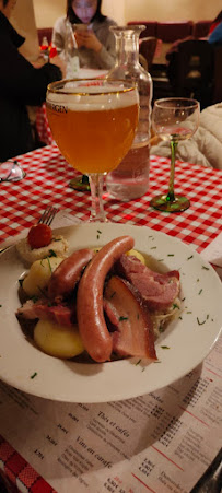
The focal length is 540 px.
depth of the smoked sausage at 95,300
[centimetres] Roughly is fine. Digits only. 49
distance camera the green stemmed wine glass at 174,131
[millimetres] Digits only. 777
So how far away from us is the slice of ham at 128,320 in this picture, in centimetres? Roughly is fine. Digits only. 50
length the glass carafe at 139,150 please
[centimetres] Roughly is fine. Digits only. 25
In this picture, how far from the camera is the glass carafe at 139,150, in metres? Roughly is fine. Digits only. 0.78
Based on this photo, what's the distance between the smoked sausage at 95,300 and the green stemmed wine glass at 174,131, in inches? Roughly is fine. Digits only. 15
